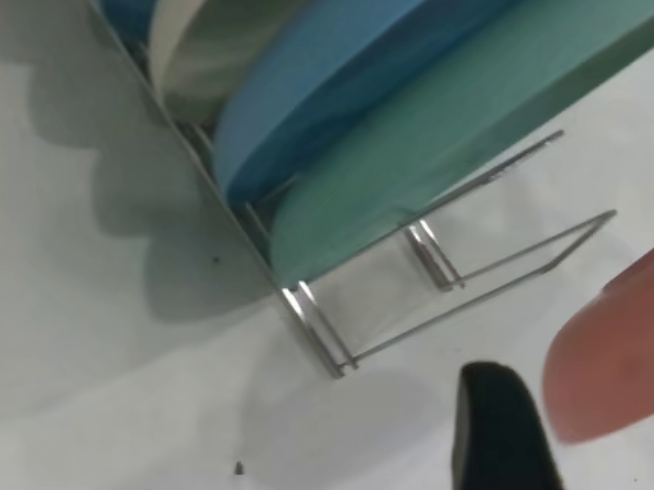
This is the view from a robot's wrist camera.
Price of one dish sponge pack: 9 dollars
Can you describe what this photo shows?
Blue, cream and green plates stand on edge in a metal wire rack on a pale surface. A dark rounded tip and a smooth reddish-pink shape poke into view at the lower right. Shadows fall across the surface to the left.
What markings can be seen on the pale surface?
A few small dark specks
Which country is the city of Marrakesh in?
Marrakesh is in Morocco.
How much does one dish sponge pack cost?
One dish sponge pack costs 9 dollars.
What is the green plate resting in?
The green plate is resting in a metal wire rack.
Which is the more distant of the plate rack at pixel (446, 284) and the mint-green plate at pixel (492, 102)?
The plate rack.
